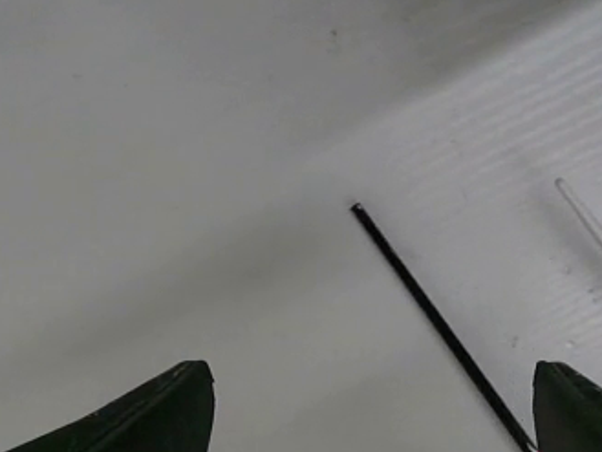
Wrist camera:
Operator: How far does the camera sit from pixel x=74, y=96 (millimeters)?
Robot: ~225 millimeters
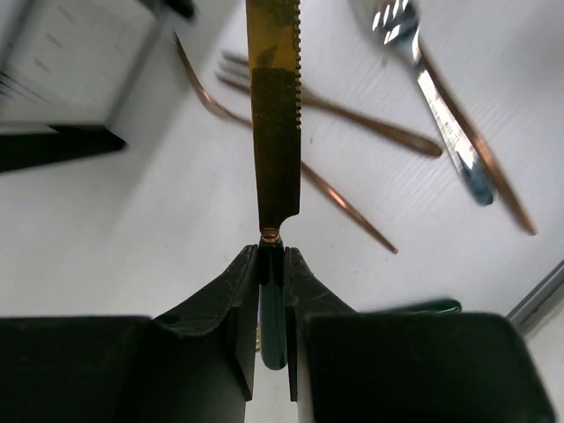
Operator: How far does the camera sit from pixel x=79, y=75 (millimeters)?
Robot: ~160 millimeters
